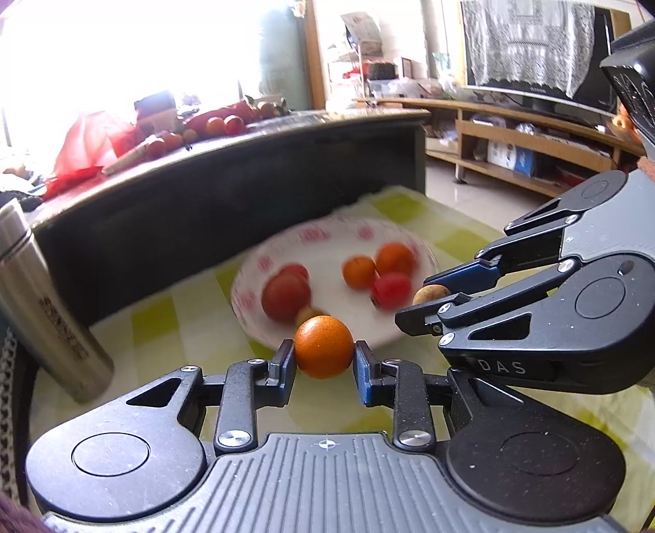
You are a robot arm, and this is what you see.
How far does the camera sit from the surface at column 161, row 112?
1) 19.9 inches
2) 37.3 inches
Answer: 1
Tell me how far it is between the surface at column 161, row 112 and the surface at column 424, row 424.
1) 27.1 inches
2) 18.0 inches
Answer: 1
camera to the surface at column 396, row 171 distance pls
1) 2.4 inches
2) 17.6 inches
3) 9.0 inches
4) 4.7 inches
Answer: 2
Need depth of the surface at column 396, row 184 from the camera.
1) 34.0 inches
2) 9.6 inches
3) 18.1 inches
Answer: 3
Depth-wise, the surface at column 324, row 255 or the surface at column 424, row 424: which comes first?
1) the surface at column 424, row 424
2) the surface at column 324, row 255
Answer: 1
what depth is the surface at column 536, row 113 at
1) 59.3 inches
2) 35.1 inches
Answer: 2
